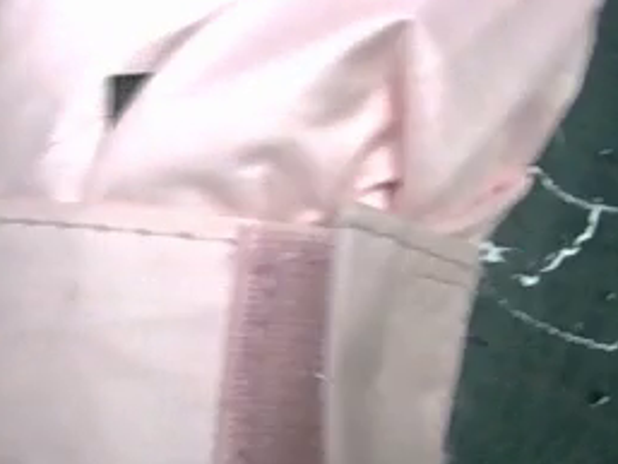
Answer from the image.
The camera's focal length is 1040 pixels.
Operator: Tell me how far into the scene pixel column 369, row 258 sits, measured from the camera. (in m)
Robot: 0.097
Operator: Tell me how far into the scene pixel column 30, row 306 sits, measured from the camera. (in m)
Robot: 0.093
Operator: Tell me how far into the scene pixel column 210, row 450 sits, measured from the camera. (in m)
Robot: 0.093
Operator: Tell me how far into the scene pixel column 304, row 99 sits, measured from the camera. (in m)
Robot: 0.094
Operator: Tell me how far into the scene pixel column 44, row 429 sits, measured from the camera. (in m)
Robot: 0.092
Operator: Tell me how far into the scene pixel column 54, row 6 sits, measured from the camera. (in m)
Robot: 0.095
